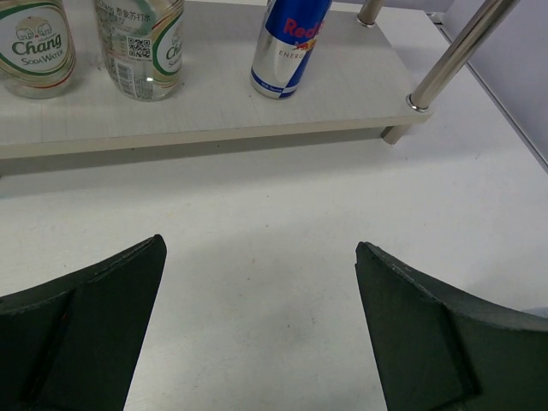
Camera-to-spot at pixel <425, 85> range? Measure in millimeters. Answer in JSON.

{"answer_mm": 383}

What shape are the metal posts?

Long, round cylinders

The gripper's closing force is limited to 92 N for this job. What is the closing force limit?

92 N

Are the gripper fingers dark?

Yes, both gripper fingers are black.

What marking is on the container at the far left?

It has a label with the word "Chang" in green lettering.

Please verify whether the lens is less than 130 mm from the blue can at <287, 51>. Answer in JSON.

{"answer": false}

